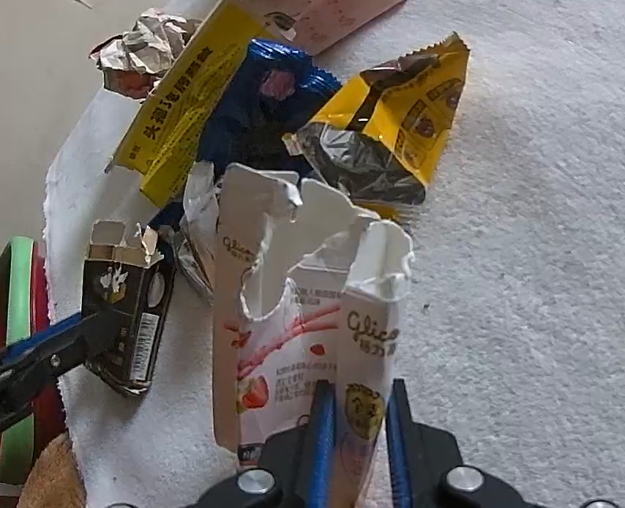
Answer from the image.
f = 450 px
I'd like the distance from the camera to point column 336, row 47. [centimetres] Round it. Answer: 21
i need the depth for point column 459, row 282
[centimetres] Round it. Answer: 14
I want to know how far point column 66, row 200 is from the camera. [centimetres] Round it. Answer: 38
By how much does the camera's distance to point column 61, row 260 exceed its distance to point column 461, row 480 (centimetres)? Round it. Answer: 27
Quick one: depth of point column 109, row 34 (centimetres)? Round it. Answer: 57
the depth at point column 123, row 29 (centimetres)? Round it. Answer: 58
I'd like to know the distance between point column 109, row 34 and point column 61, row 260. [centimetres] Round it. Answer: 42
